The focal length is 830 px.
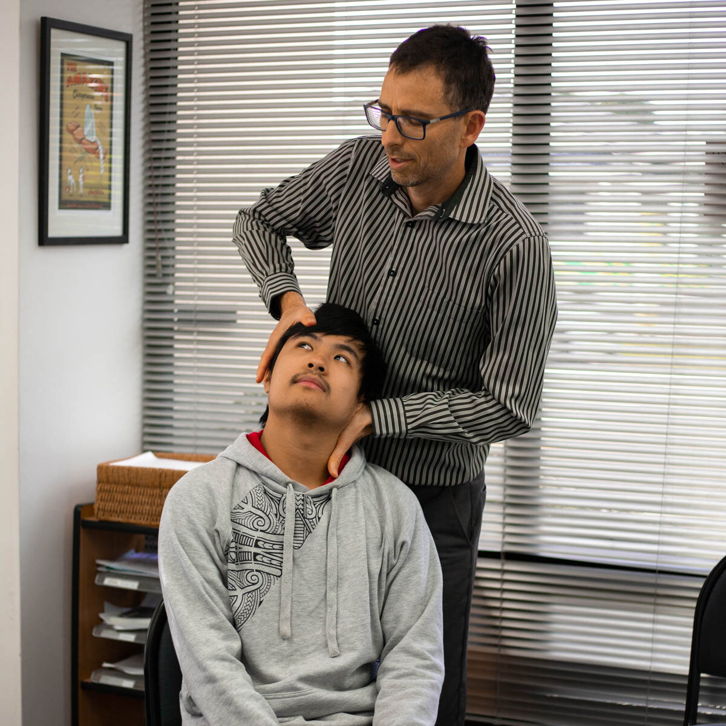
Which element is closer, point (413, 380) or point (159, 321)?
point (413, 380)

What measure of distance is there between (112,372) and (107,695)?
1.04 m

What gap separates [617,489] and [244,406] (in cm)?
124

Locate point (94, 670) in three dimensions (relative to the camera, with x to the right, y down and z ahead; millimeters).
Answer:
(-840, 960, 2576)

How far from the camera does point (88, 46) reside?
250cm

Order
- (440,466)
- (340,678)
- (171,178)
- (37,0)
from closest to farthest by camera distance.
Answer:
(340,678) → (440,466) → (37,0) → (171,178)

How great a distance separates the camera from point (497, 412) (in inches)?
63.1

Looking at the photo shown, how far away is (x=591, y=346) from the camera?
2.51 metres

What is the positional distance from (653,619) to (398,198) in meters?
1.59

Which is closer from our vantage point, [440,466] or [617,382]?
[440,466]

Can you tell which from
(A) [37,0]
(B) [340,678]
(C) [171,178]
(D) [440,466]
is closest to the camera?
(B) [340,678]

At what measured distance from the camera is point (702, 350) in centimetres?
243

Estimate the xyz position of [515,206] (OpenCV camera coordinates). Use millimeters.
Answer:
(310, -319, 1682)

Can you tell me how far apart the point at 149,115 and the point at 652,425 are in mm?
1940

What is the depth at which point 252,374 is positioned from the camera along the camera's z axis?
2.81 m

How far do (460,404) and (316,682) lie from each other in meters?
0.58

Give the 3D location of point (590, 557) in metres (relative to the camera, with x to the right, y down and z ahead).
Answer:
(0.70, 0.60, 2.55)

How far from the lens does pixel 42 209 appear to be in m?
2.37

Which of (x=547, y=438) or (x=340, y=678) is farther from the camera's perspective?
(x=547, y=438)

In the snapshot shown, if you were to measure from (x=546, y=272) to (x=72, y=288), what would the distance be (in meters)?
1.55

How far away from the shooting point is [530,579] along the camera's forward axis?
2.60 metres

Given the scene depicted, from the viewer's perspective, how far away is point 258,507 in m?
1.56

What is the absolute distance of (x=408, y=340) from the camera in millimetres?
1720
